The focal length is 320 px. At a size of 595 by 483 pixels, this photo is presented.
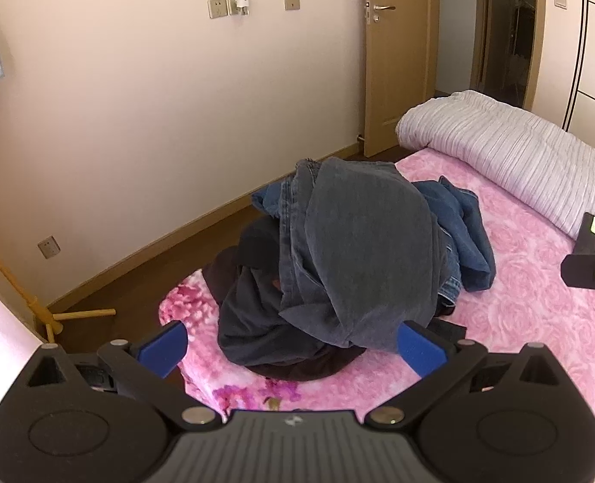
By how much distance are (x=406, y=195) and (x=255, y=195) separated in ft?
1.495

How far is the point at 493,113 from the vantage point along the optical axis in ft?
3.134

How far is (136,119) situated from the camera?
44.63 inches

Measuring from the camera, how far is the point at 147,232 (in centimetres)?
144.0

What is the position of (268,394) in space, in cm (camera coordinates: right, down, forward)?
(-4.7, 24.3, 47.4)

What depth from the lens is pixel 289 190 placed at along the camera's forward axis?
0.512 metres

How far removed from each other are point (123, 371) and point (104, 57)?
4.249 ft

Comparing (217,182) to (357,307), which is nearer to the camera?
(357,307)

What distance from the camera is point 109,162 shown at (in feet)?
3.761

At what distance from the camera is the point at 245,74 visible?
1327mm

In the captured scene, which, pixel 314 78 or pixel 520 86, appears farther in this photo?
pixel 520 86

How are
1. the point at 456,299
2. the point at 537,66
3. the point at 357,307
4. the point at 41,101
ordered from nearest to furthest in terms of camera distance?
1. the point at 357,307
2. the point at 456,299
3. the point at 41,101
4. the point at 537,66

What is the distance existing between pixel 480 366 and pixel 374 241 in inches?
15.27

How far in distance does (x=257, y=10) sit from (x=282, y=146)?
29.28 inches

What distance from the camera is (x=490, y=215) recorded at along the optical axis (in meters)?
0.791

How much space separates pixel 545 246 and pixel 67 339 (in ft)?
6.163

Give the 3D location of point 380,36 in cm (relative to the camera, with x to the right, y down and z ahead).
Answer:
(47.8, -119.1, 155.3)

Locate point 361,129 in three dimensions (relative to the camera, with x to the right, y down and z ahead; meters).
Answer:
(0.419, -0.735, 2.002)

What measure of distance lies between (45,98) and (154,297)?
3.247ft

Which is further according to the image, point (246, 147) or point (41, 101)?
point (246, 147)

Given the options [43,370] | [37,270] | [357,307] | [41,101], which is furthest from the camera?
[37,270]

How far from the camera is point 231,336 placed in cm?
51.4

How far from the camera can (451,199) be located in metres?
0.663
